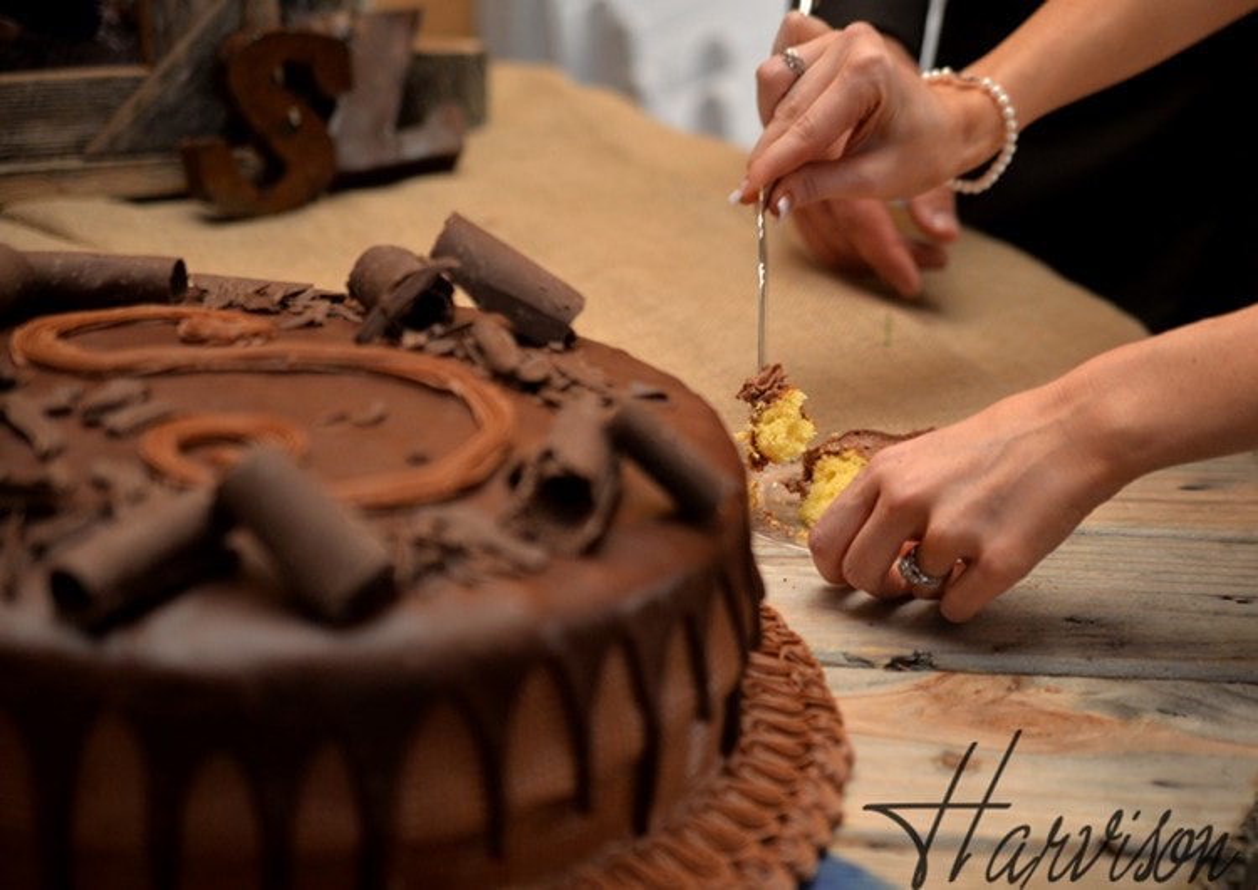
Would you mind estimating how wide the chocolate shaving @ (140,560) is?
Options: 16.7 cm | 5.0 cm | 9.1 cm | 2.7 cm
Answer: 2.7 cm
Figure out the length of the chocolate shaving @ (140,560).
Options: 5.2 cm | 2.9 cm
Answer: 5.2 cm
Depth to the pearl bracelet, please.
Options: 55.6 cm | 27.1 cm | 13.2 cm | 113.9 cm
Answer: 113.9 cm
